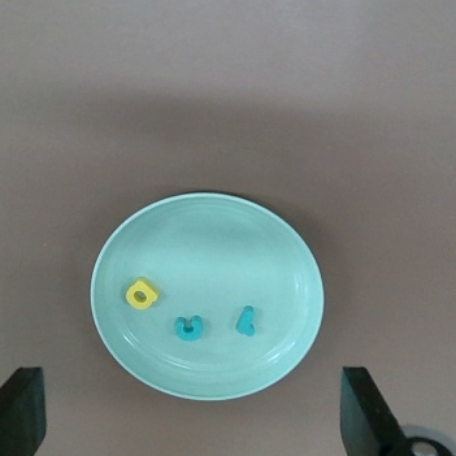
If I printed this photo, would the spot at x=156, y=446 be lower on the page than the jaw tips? Yes
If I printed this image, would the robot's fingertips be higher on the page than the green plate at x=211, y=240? No
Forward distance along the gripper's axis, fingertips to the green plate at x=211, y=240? Around 27.0 cm
